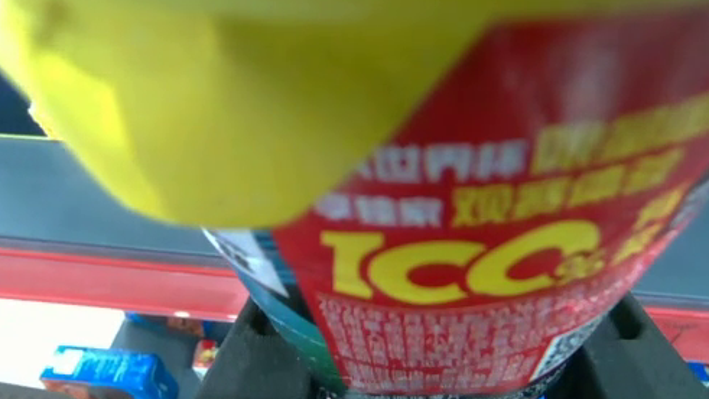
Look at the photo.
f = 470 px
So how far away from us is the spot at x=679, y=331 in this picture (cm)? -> 31.5 centimeters
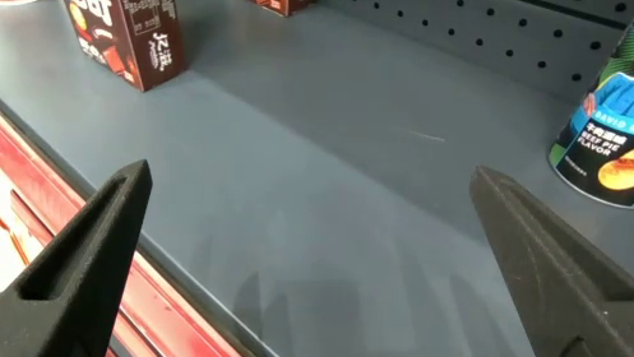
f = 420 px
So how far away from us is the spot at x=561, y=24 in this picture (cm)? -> 33.3 centimeters
